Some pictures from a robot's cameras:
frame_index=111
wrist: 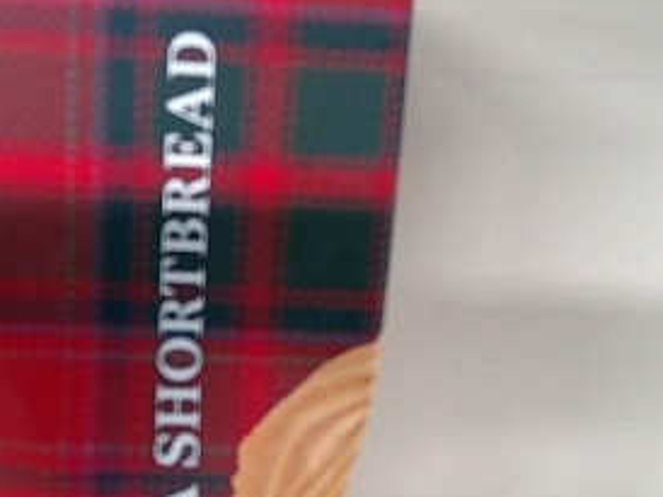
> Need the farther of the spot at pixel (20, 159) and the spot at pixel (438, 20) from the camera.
The spot at pixel (438, 20)
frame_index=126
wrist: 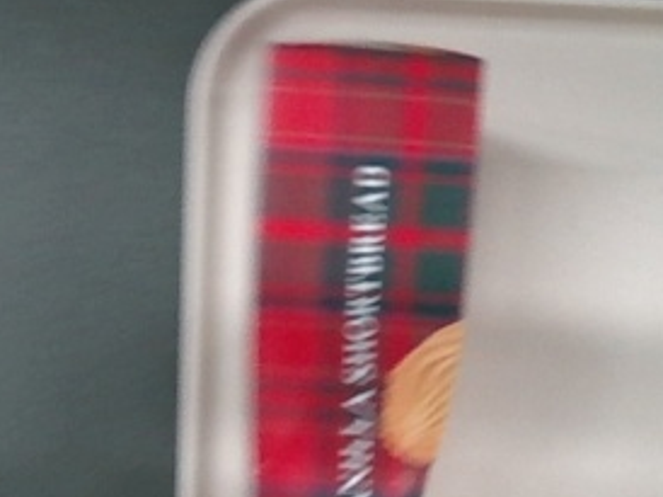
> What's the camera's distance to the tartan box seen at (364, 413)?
16.8 cm
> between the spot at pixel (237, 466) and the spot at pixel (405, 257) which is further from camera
The spot at pixel (237, 466)
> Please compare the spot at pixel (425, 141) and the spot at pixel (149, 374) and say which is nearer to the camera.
The spot at pixel (425, 141)
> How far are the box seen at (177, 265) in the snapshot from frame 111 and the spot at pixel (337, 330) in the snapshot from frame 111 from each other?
1.7 cm
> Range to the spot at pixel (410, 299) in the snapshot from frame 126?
16.5 cm
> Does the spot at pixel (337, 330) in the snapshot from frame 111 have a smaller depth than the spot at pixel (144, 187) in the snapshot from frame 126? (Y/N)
Y
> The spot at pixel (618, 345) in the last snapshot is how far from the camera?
29.5 cm
